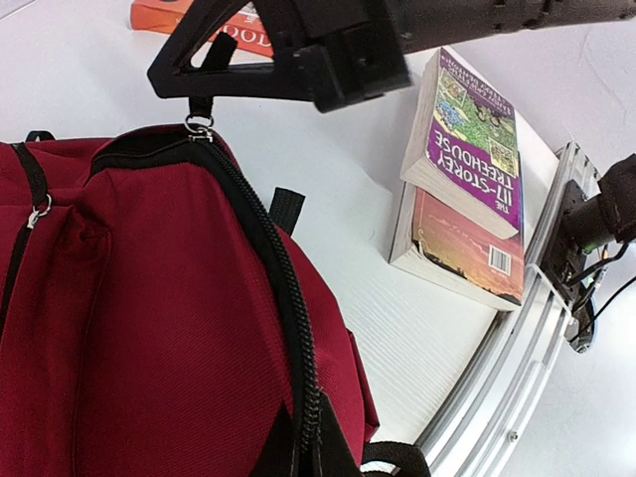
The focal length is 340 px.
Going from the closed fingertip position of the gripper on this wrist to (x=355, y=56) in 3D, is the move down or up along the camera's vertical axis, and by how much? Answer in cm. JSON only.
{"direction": "up", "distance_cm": 9.6}

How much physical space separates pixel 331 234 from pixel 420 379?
0.480 feet

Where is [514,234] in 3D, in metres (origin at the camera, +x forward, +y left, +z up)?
(0.290, -0.200, -0.002)

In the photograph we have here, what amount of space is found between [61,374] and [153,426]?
2.65 inches

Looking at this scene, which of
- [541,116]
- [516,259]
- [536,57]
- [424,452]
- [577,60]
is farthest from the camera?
[541,116]

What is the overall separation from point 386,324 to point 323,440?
0.694 feet

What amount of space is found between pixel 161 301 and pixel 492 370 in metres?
0.284

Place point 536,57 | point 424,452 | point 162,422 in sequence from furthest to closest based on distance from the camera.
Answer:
point 536,57
point 424,452
point 162,422

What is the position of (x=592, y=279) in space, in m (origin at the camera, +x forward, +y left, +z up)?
(0.338, -0.376, -0.063)

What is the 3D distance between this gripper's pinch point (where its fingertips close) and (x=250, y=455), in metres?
0.048

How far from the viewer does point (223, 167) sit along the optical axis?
0.430 ft

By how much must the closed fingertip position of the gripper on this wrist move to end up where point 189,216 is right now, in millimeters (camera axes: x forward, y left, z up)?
(58, 57, 59)

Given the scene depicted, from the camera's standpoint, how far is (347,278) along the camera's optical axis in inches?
10.77

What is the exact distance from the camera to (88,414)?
154 millimetres

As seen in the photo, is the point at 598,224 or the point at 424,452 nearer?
the point at 424,452

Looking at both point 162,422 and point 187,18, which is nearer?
point 187,18

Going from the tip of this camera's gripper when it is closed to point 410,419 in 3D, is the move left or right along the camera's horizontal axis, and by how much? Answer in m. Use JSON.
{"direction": "right", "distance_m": 0.083}

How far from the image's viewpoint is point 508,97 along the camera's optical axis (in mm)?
476

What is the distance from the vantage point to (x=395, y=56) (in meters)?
0.074

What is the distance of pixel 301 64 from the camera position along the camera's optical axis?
82 millimetres

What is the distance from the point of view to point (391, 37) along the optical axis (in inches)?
2.80

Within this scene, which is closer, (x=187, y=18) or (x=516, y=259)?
(x=187, y=18)

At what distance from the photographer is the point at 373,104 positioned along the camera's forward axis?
35.6 centimetres

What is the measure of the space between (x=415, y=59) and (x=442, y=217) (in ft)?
0.872

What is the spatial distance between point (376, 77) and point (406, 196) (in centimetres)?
24.1

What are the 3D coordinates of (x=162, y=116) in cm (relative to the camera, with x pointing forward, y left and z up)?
(28.2, 13.7, 10.7)

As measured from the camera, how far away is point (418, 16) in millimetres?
85
